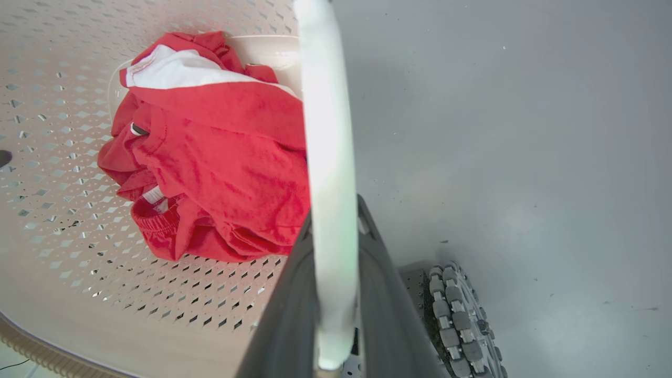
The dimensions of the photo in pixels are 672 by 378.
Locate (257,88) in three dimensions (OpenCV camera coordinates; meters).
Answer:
(-0.061, -0.078, 0.208)

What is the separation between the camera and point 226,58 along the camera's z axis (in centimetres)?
25.2

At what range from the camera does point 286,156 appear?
8.11 inches

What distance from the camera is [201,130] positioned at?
0.730ft

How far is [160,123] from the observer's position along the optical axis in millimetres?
244

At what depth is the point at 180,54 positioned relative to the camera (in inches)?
8.90

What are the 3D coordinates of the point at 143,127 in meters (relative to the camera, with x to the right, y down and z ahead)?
(-0.191, -0.058, 0.256)

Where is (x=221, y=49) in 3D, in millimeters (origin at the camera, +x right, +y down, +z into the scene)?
(-111, -135, 253)

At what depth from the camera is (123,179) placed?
11.02 inches

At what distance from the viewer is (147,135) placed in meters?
0.26

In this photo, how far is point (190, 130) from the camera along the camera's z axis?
0.23 meters

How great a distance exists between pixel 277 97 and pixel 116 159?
20.6 centimetres

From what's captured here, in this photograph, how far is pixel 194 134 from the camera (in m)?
0.23
